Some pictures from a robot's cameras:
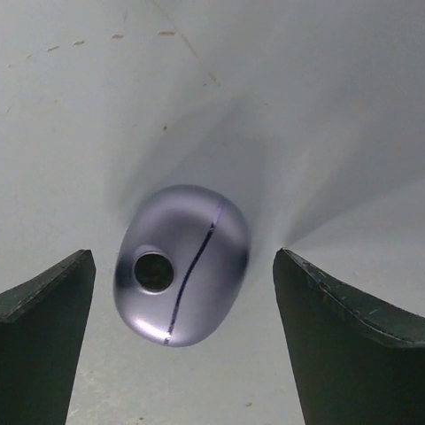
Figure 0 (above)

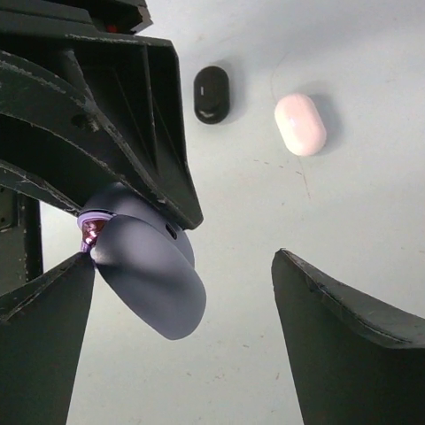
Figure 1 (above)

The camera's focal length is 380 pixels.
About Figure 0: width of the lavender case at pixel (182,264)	0.048 m
